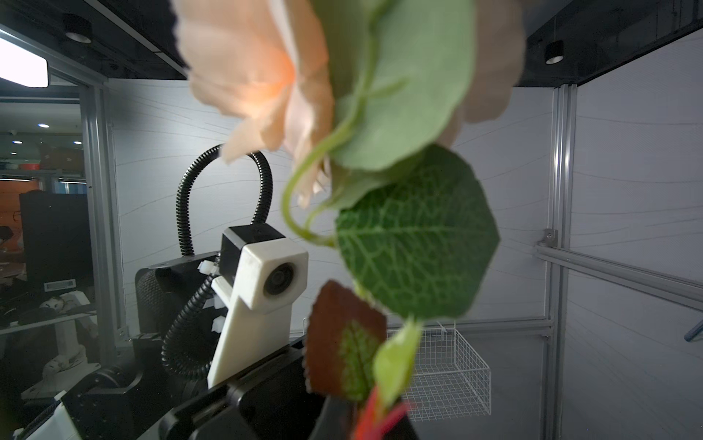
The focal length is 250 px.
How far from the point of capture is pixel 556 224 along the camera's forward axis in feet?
2.061

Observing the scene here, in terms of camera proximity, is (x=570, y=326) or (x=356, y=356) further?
(x=570, y=326)

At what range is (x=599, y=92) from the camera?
55.8 cm

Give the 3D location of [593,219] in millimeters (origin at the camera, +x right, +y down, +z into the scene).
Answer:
(544, 7, 571)

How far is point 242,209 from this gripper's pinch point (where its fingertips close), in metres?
0.553

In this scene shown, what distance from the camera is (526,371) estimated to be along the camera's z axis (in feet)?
2.159

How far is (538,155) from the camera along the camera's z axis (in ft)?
2.102

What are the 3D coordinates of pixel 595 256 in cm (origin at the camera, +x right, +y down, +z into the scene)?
(52.8, 8.4, 54.8)

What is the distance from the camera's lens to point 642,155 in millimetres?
485

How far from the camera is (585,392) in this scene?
59.0cm

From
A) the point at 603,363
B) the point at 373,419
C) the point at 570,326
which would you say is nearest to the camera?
the point at 373,419

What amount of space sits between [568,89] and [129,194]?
41.60 inches

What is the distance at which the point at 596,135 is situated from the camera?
1.851 feet

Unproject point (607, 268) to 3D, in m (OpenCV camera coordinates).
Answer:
(0.525, 0.104, 0.518)

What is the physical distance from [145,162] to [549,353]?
3.519 feet

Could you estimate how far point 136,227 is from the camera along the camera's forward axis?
0.546 metres

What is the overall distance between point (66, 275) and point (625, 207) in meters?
1.319

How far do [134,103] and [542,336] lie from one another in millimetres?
1114

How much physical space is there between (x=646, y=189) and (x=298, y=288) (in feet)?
2.247

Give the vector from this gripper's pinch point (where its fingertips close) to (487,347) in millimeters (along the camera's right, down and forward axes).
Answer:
(334, 269, 547)

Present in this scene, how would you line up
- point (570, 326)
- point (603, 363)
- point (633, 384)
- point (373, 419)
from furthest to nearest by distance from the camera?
point (570, 326)
point (603, 363)
point (633, 384)
point (373, 419)

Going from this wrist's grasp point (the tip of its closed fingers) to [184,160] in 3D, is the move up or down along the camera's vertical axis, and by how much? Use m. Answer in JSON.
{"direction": "up", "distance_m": 0.168}

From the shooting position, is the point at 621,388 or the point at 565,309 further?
the point at 565,309

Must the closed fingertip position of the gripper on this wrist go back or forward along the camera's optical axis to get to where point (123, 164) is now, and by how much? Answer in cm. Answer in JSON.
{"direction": "forward", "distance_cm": 44.1}

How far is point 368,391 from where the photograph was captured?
0.072 m

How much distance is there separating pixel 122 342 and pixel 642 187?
1143 mm

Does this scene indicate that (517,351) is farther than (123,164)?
Yes
